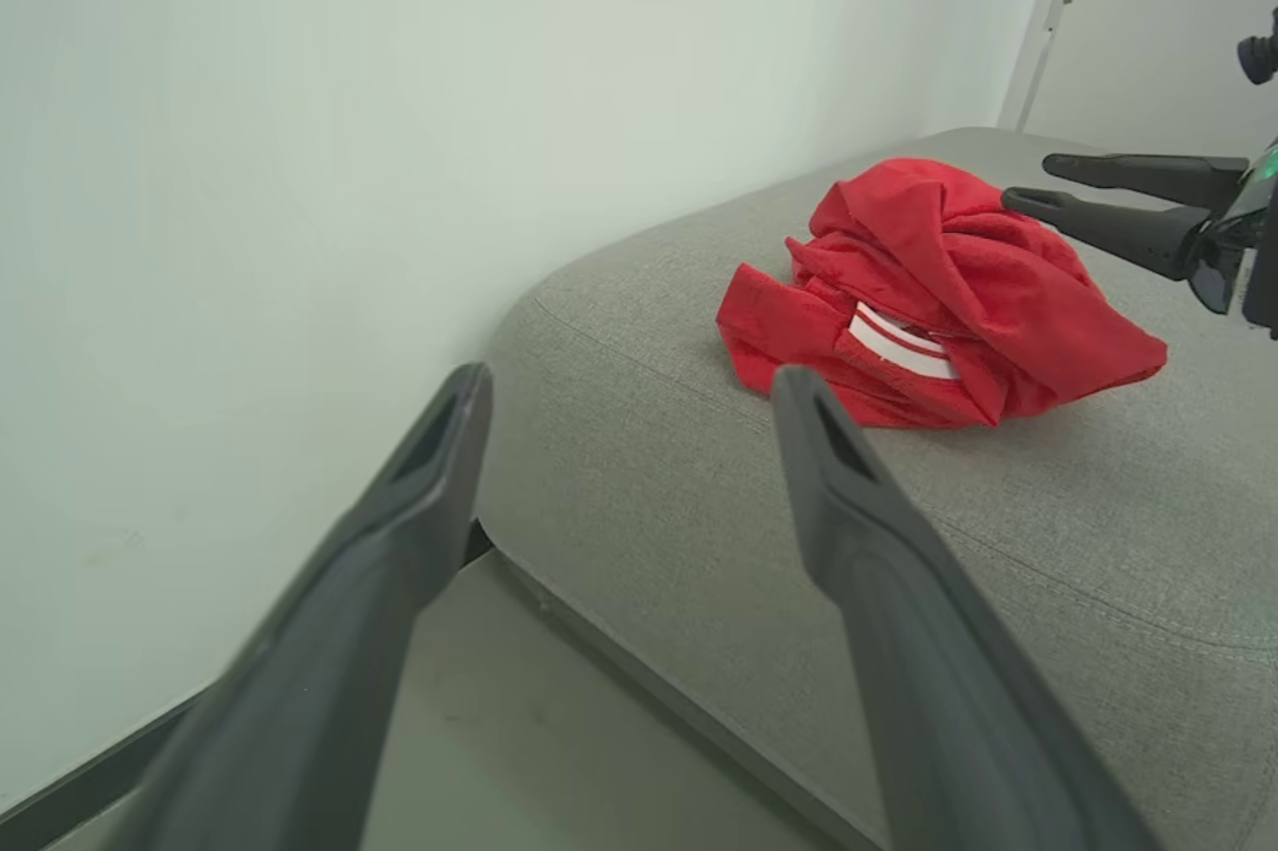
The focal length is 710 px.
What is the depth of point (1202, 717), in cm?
31.5
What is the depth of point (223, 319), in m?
0.428
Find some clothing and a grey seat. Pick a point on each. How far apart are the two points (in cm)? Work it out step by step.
Clothing: at (942, 310), depth ≈ 37.3 cm
Grey seat: at (1123, 508), depth ≈ 36.3 cm
Gap across the image ≈ 14.0 cm
Depth gap = 37.3 - 36.3 = 1.0 cm
Total distance = sqrt(gap across the image^2 + depth gap^2) = sqrt(14.0^2 + 1.0^2) = 14.0 cm
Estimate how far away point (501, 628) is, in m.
0.647
